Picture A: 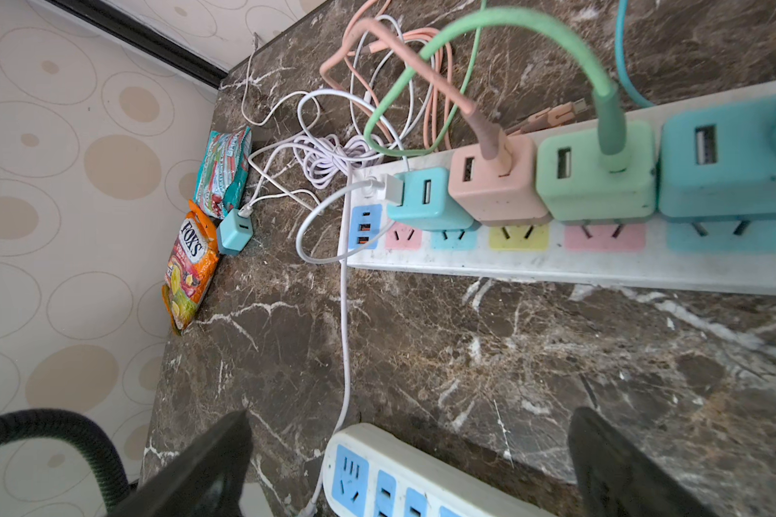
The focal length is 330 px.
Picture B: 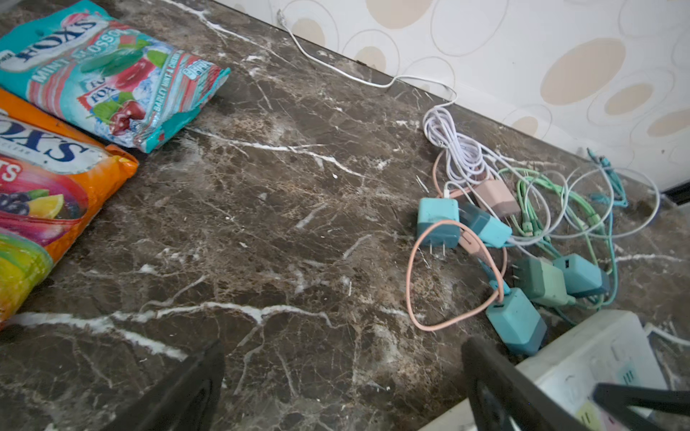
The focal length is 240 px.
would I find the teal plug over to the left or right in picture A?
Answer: left
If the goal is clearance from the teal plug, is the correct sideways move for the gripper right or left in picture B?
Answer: left
